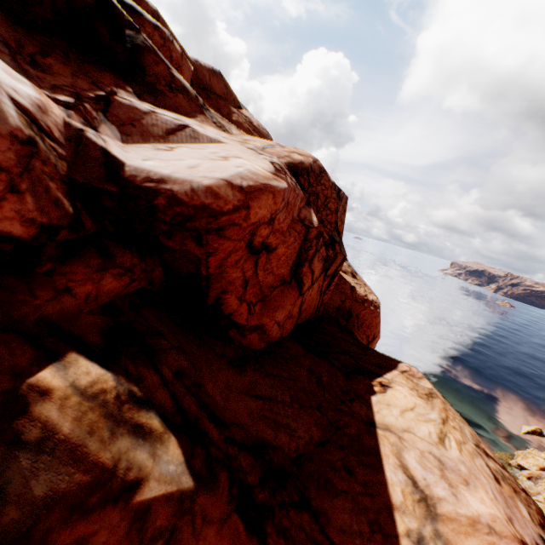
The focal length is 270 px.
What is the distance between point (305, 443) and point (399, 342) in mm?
57014

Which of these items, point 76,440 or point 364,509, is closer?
point 76,440

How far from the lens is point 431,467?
7.02 meters

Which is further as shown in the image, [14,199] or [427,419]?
[427,419]

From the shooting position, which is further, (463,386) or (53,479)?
(463,386)

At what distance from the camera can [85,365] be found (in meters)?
4.98

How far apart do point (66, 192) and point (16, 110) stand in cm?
163

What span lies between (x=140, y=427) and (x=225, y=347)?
3.96 m

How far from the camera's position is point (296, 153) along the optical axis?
14133mm

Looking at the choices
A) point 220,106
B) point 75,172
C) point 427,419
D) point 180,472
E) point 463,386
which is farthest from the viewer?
point 463,386

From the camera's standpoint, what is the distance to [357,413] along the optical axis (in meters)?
8.28

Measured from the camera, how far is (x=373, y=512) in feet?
19.9

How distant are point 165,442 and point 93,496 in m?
1.24

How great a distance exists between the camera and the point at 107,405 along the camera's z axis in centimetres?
465

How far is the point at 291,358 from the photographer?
386 inches

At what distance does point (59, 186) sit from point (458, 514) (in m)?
11.5

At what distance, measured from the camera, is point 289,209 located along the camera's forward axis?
9539mm

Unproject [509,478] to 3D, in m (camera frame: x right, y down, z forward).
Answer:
(7.38, 6.40, 8.48)

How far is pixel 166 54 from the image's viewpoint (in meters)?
15.9

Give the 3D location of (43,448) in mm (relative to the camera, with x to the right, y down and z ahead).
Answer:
(-3157, 2419, 3748)

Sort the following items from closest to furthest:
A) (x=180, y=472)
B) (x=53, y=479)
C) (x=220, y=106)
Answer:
(x=53, y=479) → (x=180, y=472) → (x=220, y=106)

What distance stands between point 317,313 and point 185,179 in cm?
1116

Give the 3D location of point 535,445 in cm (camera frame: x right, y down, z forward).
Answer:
(3371, 2224, 3497)
